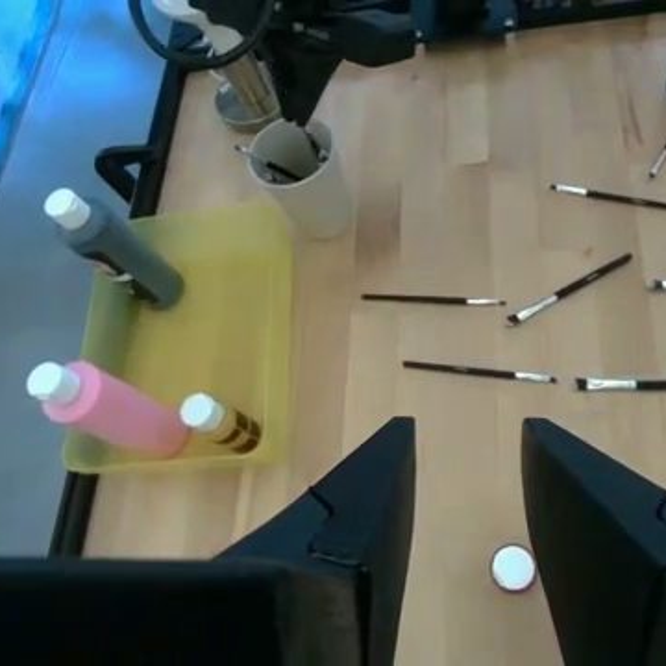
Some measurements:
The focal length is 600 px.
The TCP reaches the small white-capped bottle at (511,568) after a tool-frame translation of 5 cm right, 22 cm down and 22 cm forward.
